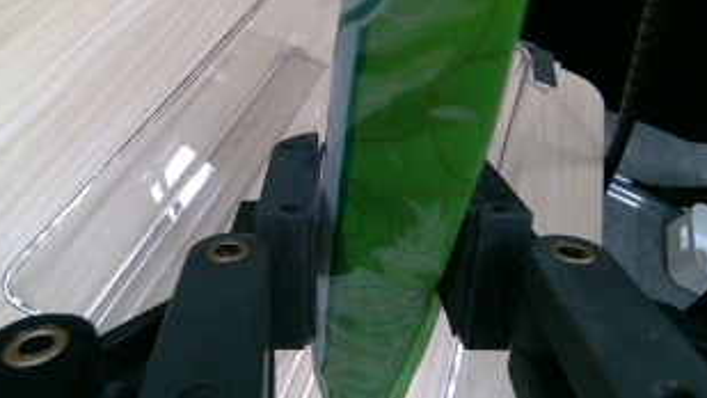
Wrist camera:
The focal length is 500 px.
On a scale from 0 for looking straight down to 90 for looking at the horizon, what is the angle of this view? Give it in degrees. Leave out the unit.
36
